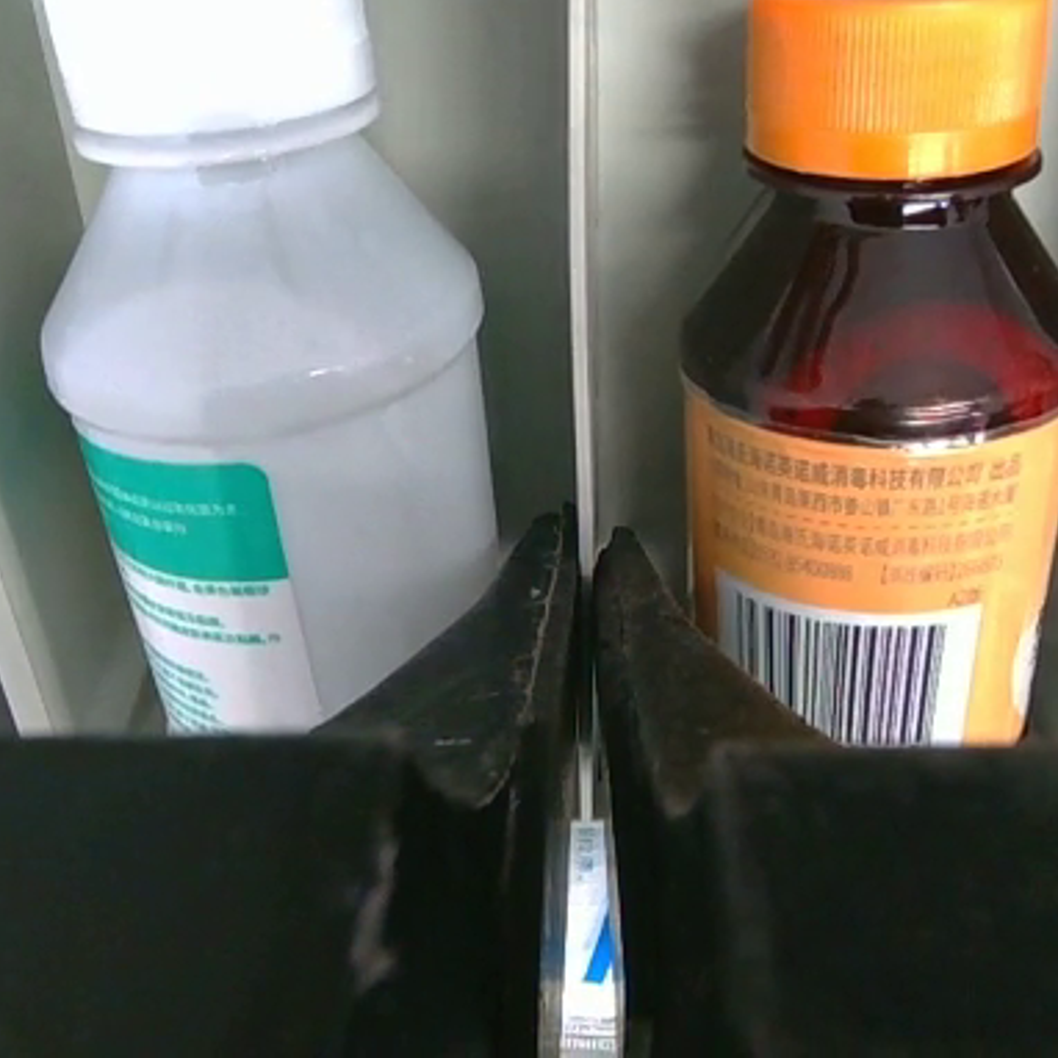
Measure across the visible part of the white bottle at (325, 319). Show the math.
Actual span ≈ 4.8 cm
Edge pixels: (42, 337), (481, 310)
Apparent span = √((481 − 42)² + (337 − 310)²) = 440 px
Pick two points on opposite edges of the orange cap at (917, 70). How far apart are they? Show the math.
Actual span ≈ 2.8 cm
Edge pixels: (749, 70), (1042, 70)
Apparent span = 1042 − 749 = 293 px
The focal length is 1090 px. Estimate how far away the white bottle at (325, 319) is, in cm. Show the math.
Depth = focal length × actual span ÷ apparent span = 1090 × 4.8 ÷ 440 = 11.9 cm
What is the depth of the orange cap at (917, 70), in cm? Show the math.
Depth = focal length × actual span ÷ apparent span = 1090 × 2.8 ÷ 293 = 10.4 cm
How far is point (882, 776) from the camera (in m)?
0.033
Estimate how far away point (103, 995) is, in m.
0.029
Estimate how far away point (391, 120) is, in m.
0.158
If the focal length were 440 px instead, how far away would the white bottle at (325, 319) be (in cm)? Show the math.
Depth = focal length × actual span ÷ apparent span = 440 × 4.8 ÷ 440 = 4.8 cm
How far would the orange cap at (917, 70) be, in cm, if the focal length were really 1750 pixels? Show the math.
Depth = focal length × actual span ÷ apparent span = 1750 × 2.8 ÷ 293 = 16.7 cm
